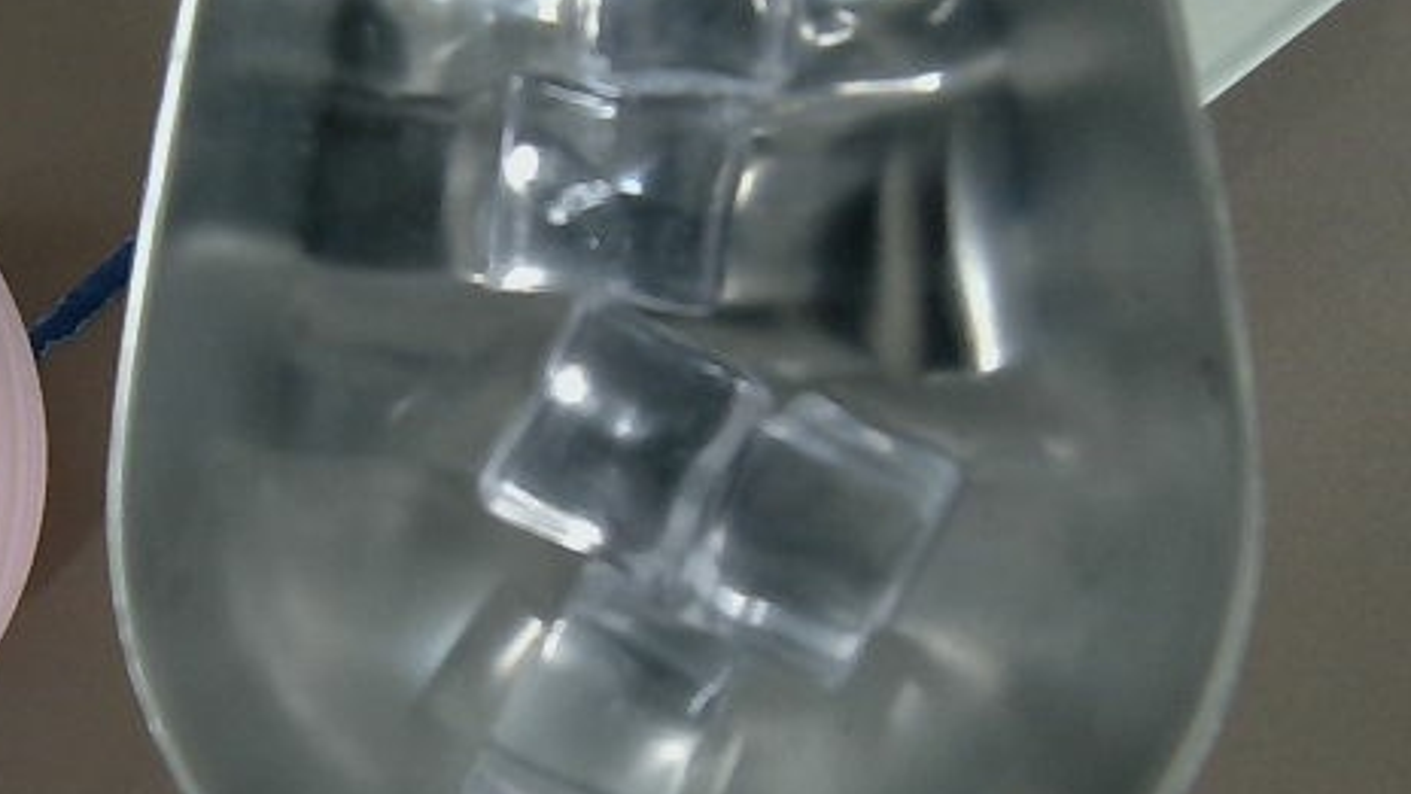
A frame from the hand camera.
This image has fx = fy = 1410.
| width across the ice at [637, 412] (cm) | 2 |
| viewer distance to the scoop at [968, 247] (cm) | 16 |
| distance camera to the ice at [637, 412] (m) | 0.15 |
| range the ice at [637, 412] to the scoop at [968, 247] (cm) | 5 |
